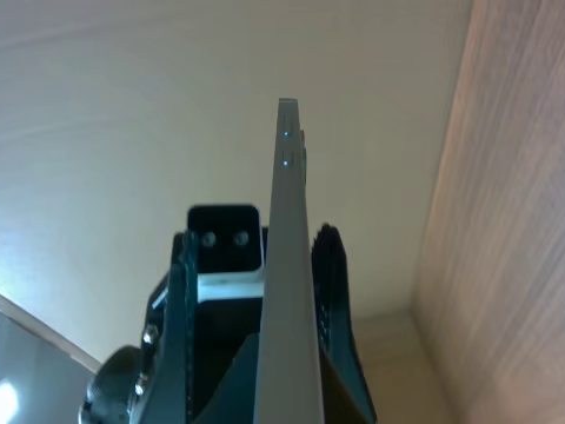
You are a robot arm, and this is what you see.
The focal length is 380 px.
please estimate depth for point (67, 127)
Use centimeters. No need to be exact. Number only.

44

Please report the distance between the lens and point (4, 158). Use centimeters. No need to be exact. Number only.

46

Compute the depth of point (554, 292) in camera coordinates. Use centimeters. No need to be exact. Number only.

39

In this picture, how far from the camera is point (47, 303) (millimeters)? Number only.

700

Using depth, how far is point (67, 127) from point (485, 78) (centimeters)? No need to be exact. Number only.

47

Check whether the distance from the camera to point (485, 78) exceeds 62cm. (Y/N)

N

